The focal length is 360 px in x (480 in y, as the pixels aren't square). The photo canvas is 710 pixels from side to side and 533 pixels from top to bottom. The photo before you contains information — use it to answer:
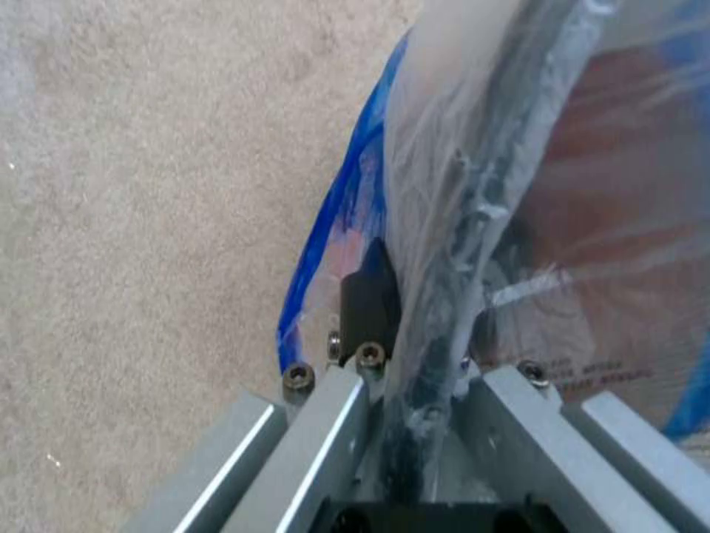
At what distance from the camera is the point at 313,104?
1.172 ft

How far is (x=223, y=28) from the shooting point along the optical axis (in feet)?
1.13

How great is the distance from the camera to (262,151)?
1.162ft

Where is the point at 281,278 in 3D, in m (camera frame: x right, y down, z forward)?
(-0.073, 0.010, 0.362)

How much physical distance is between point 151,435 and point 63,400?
0.280ft

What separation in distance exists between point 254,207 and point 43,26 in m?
0.22

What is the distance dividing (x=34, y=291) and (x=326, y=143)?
0.972 feet

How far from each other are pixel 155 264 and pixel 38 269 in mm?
106

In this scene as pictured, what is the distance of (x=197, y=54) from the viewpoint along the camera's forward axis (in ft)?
1.12

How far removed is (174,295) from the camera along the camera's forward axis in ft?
1.15

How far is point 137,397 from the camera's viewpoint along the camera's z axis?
352mm

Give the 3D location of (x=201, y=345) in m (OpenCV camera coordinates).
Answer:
(-0.151, 0.060, 0.357)

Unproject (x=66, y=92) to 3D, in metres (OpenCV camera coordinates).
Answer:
(-0.266, -0.119, 0.331)

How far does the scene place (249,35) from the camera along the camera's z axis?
0.35m

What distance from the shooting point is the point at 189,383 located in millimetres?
357

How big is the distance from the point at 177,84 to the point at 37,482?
31.9cm

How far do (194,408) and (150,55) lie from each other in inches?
10.18

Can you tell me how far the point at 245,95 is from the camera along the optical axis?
350 mm
